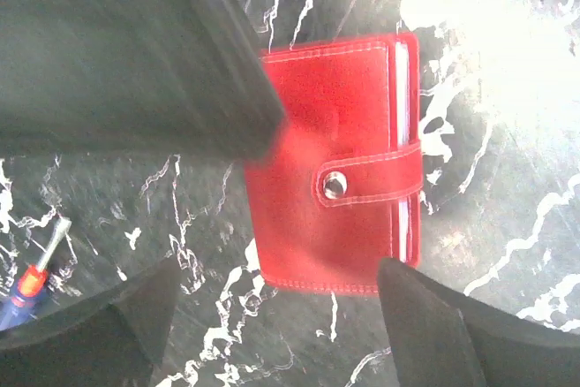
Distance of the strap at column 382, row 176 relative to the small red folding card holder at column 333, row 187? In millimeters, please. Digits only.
19
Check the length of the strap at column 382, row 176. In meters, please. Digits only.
0.042
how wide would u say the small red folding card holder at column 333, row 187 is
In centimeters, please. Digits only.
7.0
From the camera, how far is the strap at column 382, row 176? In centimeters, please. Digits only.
14.2
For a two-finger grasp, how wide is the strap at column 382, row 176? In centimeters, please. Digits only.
1.8
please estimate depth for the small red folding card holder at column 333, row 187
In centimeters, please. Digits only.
14.9
